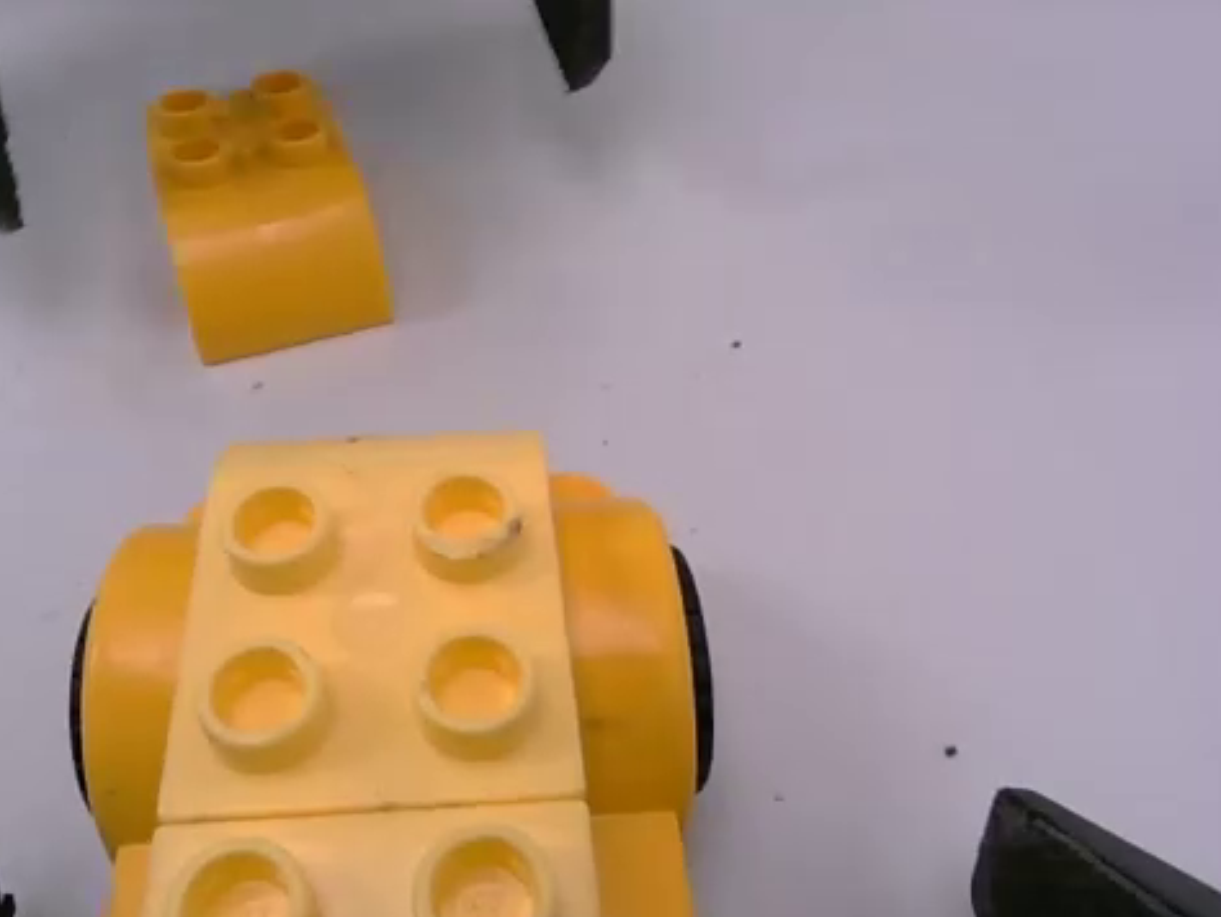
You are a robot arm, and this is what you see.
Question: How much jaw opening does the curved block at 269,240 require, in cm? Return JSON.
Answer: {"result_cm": 3.2}

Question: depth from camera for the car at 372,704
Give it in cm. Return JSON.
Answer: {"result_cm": 8.2}

